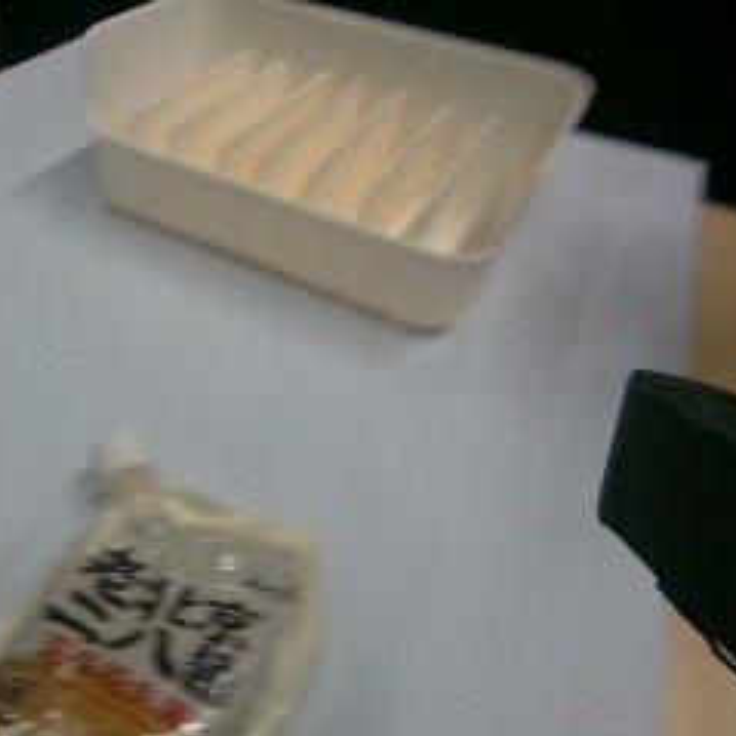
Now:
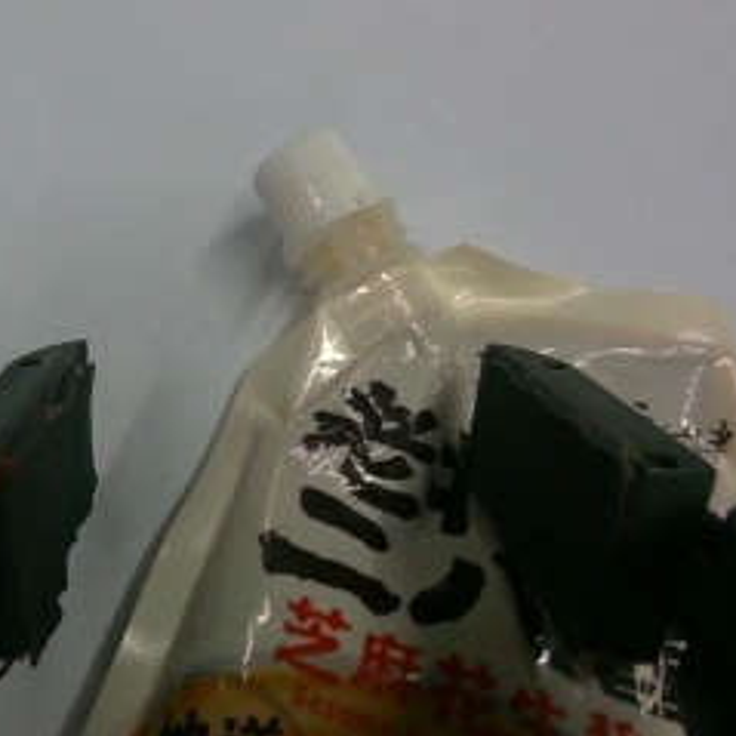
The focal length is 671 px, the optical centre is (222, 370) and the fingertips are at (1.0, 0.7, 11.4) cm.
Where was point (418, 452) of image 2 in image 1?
[137, 581]
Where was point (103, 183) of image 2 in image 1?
[24, 441]
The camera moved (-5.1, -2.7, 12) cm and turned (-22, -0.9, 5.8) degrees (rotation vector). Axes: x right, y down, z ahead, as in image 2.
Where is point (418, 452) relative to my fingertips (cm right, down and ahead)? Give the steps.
In image 1: (137, 581)
Lens distortion: small
Corrected for the turn = (137, 581) rotated by (22, 0.9, -5.8) degrees = (159, 324)
Disparity in x = 159 - 418 = -259 px
Pixels from centre = 159 - 222 = -63 px
Depth = (focal length · move right - pixels from centre · move ahead) / disparity = (671 · (-5.1) - (-63) · 12) / (-259) = (-3422.1 - (-756)) / (-259) = -2666.1 / (-259) = 10.3 cm
Right of the camera = (x - centre x) · depth / focal length = (418 - 222) · 10.3 / 671 = 3.0 cm
Down from the camera = (y - centre y) · depth / focal length = (452 - 370) · 10.3 / 671 = 1.3 cm
From the fingertips = (right, down, depth) - fingertips = (3.0, 1.3, 10.3) - (1.0, 0.7, 11.4) = (2.0, 0.6, -1.1) cm
Is that point where the fingertips would close? maybe
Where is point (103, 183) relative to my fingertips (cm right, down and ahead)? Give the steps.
In image 1: (24, 441)
Lens distortion: small
Corrected for the turn = (24, 441) rotated by (22, 0.9, -5.8) degrees = (25, 199)
Disparity in x = 25 - 103 = -78 px
Pixels from centre = 25 - 222 = -197 px
Depth = (focal length · move right - pixels from centre · move ahead) / disparity = (671 · (-5.1) - (-197) · 12) / (-78) = (-3422.1 - (-2364)) / (-78) = -1058.1 / (-78) = 13.6 cm
Right of the camera = (x - centre x) · depth / focal length = (103 - 222) · 13.6 / 671 = -2.4 cm
Down from the camera = (y - centre y) · depth / focal length = (183 - 370) · 13.6 / 671 = -3.8 cm
From the fingertips = (right, down, depth) - fingertips = (-2.4, -3.8, 13.6) - (1.0, 0.7, 11.4) = (-3.4, -4.5, 2.2) cm
Is that point where the fingertips would close? no
